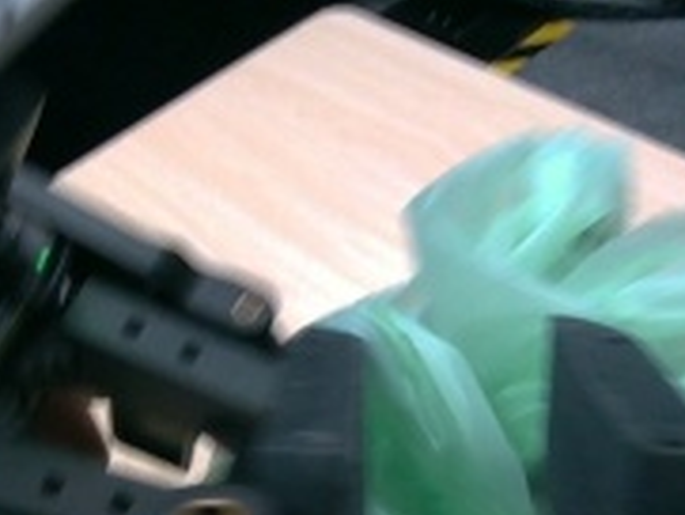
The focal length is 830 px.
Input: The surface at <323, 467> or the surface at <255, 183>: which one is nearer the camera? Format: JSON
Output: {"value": "surface at <323, 467>"}
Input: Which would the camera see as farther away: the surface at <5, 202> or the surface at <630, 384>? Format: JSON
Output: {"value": "surface at <5, 202>"}
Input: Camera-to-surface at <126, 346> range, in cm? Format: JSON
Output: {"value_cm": 14.2}
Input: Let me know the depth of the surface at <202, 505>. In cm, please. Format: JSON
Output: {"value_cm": 7.1}
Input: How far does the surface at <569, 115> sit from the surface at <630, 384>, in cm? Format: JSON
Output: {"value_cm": 48.1}
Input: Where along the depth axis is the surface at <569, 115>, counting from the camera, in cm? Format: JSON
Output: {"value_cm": 53.9}
